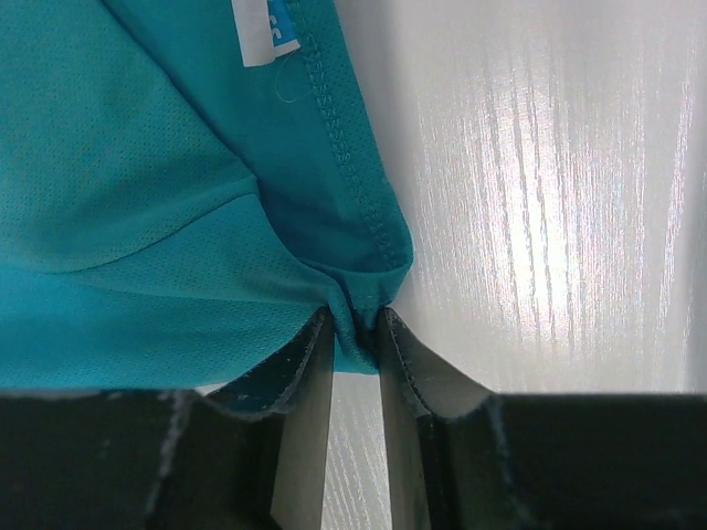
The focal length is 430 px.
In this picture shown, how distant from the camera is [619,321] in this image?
0.496 ft

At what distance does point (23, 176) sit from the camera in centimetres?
13.8

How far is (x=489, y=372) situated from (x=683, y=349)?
0.222ft

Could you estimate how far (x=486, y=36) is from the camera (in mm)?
124

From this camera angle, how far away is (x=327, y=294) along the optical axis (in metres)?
0.150

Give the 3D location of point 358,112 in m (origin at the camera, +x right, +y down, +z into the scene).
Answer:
(0.001, -0.045, 0.131)

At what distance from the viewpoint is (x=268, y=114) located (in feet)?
0.439

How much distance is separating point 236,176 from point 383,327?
2.68 inches

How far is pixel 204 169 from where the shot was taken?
140mm

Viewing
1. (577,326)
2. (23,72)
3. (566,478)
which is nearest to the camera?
(566,478)

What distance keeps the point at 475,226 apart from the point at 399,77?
5.3cm

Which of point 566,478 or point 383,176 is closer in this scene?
point 566,478

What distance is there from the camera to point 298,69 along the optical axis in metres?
0.126

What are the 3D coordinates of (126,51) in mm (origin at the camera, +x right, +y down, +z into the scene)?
(-67, -61, 126)

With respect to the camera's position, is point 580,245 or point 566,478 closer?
point 566,478

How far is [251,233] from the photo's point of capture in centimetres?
14.5

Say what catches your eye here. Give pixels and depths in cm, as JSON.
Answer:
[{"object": "teal t-shirt", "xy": [144, 166], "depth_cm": 13.8}, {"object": "small white tag", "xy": [263, 31], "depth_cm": 11.2}]

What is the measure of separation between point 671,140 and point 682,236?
0.032 m
